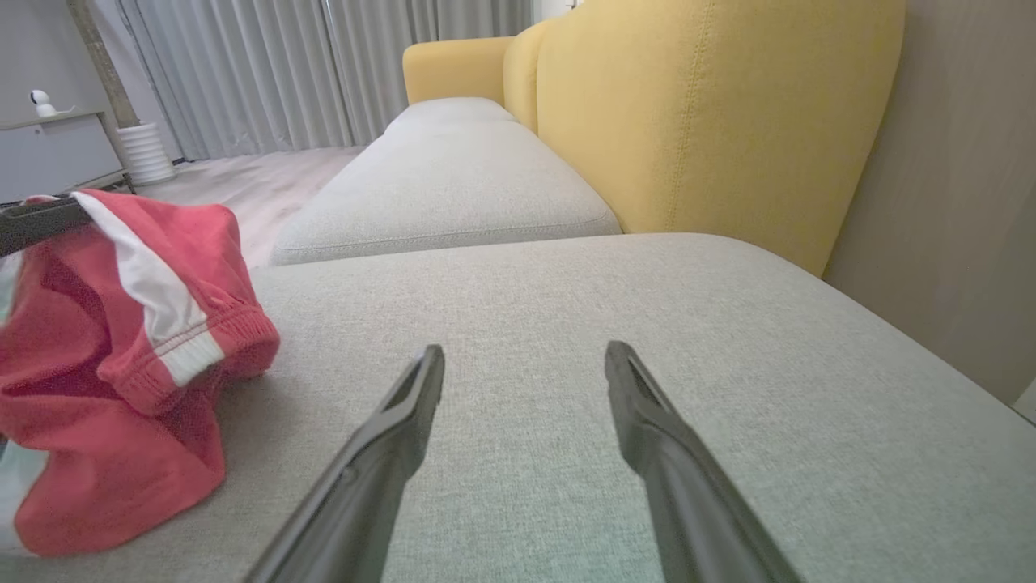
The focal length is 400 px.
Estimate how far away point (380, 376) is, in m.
0.242
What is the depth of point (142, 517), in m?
0.164
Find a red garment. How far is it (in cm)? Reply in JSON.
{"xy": [138, 325], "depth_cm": 15.9}
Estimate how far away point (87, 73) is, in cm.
228.6
